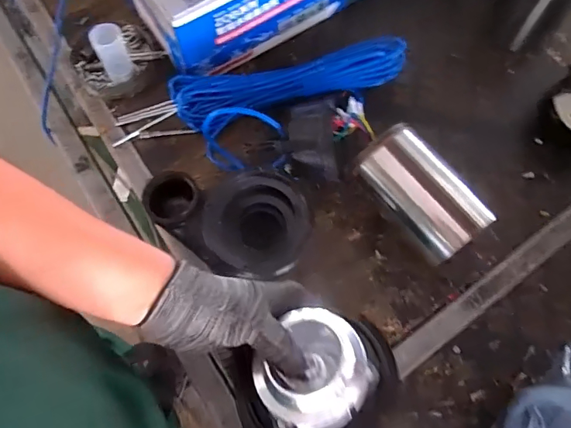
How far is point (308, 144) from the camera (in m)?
0.617
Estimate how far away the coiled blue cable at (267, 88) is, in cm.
75.4
